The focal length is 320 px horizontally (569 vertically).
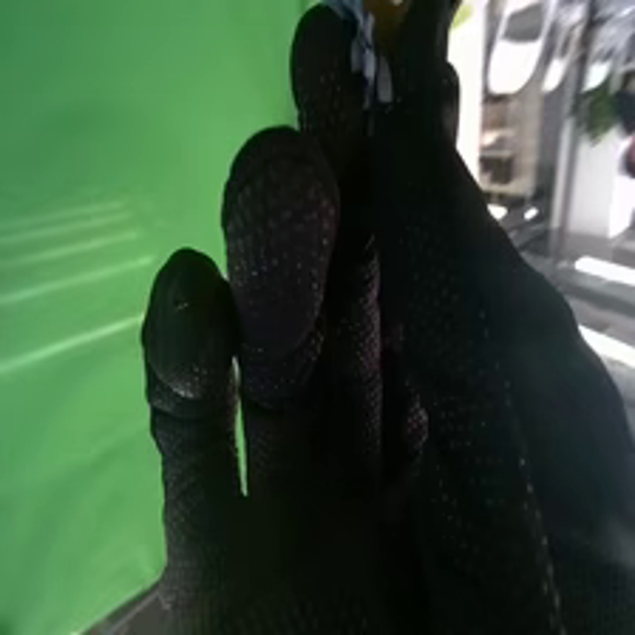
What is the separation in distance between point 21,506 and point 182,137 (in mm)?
788

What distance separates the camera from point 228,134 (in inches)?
42.18

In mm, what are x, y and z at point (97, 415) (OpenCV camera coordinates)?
(-727, 184, 1036)

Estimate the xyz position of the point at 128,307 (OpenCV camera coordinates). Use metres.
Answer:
(-0.620, -0.014, 1.031)

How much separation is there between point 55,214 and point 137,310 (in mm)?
259

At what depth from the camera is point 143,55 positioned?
2.999 feet

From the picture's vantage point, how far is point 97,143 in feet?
2.964

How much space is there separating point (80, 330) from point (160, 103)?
0.458 m

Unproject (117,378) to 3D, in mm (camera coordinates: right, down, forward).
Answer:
(-673, 118, 1055)

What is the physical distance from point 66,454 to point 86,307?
0.277 meters

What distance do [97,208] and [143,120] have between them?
19.7 centimetres

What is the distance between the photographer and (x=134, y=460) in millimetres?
1128

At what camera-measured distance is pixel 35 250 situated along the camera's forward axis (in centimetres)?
87.9

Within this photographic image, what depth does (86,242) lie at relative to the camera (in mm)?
938

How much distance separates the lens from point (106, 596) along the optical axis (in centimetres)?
114.7

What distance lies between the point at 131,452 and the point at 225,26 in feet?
2.858

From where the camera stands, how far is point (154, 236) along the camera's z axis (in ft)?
3.362

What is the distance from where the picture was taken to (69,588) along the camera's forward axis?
1069 mm
